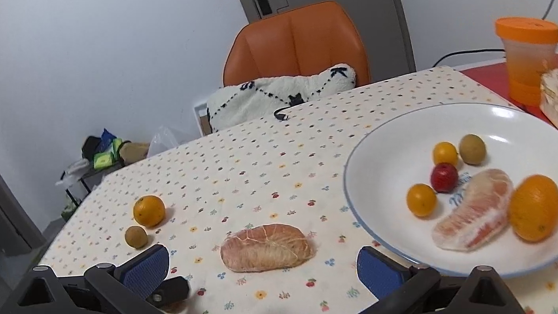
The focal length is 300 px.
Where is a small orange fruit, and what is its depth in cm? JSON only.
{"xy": [148, 211], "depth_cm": 30.6}
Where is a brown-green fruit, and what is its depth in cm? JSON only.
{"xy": [471, 146], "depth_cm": 19.6}
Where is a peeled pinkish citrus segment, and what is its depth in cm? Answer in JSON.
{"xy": [480, 218], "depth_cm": 14.4}
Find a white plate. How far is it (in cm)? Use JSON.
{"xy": [392, 157], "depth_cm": 23.6}
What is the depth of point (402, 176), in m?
0.226
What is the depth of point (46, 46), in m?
1.415
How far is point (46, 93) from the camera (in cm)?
158.3
